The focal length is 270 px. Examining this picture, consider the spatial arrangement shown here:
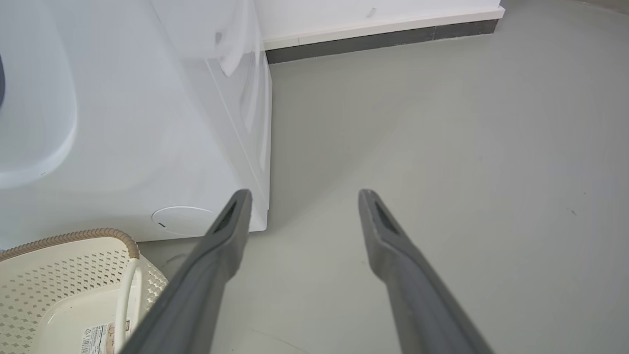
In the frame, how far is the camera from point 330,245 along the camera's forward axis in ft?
1.600

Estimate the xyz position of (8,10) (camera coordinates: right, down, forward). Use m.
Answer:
(-0.238, -0.130, 0.184)

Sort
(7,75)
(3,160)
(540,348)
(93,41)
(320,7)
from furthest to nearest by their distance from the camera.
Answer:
(320,7) > (540,348) > (3,160) > (7,75) > (93,41)

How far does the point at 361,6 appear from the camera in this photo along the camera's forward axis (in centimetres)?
75.4

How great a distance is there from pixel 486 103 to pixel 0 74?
0.831 meters

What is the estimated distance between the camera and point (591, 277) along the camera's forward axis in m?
0.414

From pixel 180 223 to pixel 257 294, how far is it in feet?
0.575

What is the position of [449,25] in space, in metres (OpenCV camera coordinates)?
(0.390, -0.442, 0.800)

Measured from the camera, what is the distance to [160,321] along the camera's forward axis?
0.058m

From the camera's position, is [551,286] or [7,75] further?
[551,286]

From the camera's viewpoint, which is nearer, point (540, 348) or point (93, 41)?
point (93, 41)

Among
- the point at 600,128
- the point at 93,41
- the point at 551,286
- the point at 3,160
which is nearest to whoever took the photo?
the point at 93,41

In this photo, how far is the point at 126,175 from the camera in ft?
1.055

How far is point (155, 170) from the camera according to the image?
32.2 cm

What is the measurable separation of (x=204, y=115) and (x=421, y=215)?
1.345 ft

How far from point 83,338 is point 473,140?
83.3cm

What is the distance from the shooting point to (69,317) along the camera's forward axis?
17.11 inches

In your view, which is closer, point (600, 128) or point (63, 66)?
point (63, 66)

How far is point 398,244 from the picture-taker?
0.281ft

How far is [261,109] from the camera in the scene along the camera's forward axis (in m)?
0.566

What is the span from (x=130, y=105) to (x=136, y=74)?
3.9 cm

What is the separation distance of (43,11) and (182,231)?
1.157ft

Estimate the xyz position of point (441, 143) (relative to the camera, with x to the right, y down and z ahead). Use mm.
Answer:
(274, -74, 602)
